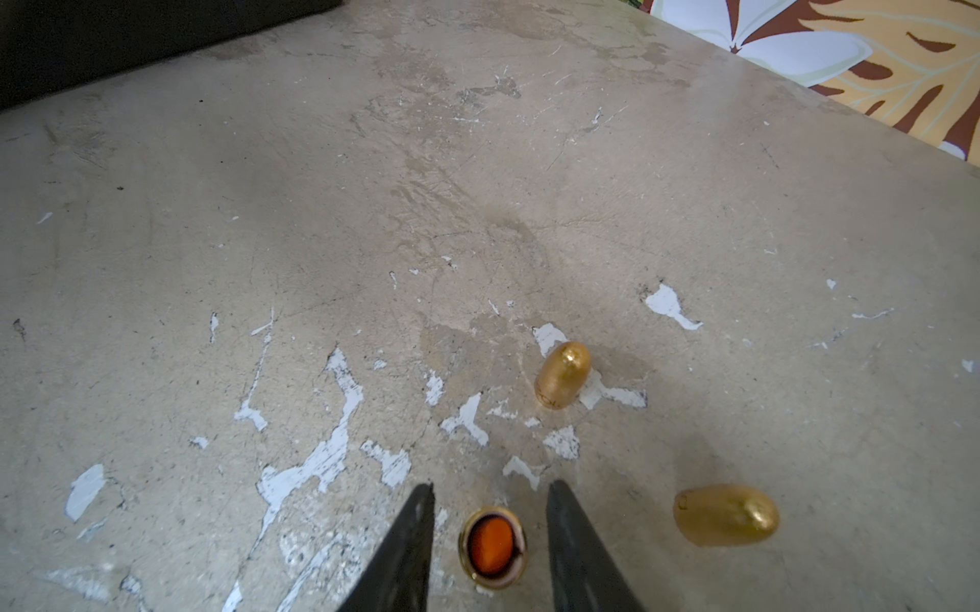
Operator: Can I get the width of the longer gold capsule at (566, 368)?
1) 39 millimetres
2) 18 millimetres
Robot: 2
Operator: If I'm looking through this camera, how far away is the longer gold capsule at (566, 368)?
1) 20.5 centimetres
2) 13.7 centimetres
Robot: 2
